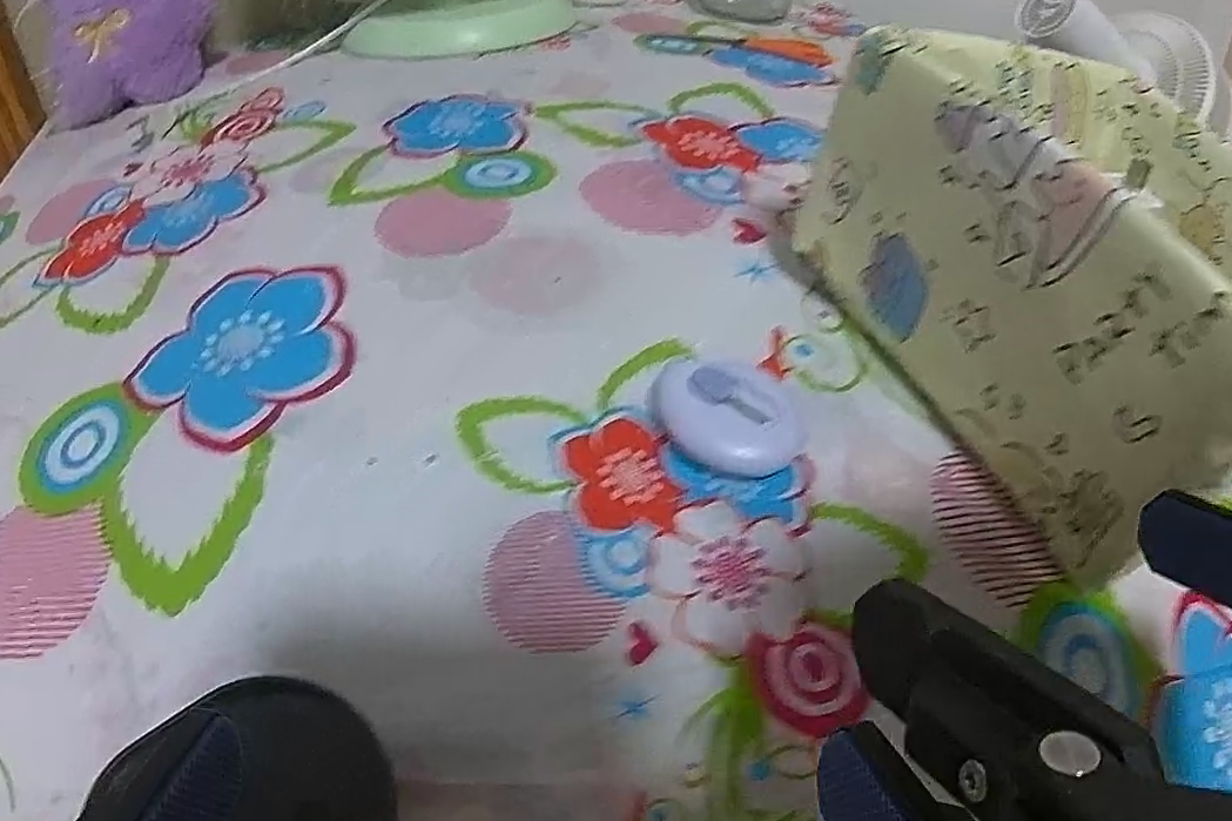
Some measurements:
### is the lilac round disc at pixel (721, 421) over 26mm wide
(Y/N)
Y

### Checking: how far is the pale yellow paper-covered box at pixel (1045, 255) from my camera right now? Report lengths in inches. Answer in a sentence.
The pale yellow paper-covered box at pixel (1045, 255) appears at a camera distance of 5.2in.

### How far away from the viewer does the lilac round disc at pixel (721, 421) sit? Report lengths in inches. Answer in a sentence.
The lilac round disc at pixel (721, 421) has a depth from the camera of 7.4in.

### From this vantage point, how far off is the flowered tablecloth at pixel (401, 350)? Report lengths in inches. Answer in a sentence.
The estimated depth of the flowered tablecloth at pixel (401, 350) from the camera is 8.9in.

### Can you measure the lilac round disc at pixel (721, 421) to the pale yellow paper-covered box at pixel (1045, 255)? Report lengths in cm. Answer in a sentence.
The direct distance between the lilac round disc at pixel (721, 421) and the pale yellow paper-covered box at pixel (1045, 255) works out to 9.8cm.

